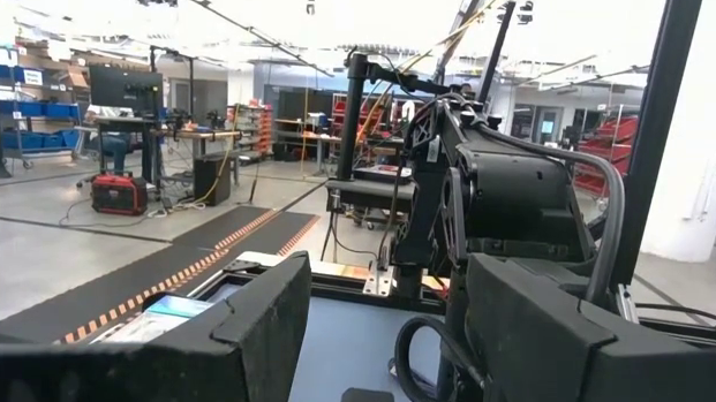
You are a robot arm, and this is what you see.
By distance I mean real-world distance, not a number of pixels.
[request] Measure the straight-line distance from the spot at pixel <7, 244> to the spot at pixel <354, 318>.
[reply] ~3462 mm
[request] Measure the straight-line distance from the spot at pixel <313, 32> to the spot at pixel <268, 309>.
[reply] ~5548 mm
[request] Measure the straight-line distance from the spot at pixel <280, 40> to the spot at pixel <536, 363>.
[reply] ~5704 mm
[request] What distance is the spot at pixel <268, 309> from the camera at?
[reply] ~70 mm
[request] Please report the distance between the lens and the spot at pixel <442, 366>.
[reply] ~253 mm
[request] What's the z-distance of the spot at pixel <7, 244> from the camera?
[reply] ~2841 mm
[request] Quick one: depth of the spot at pixel <280, 40>?
[reply] ~5188 mm
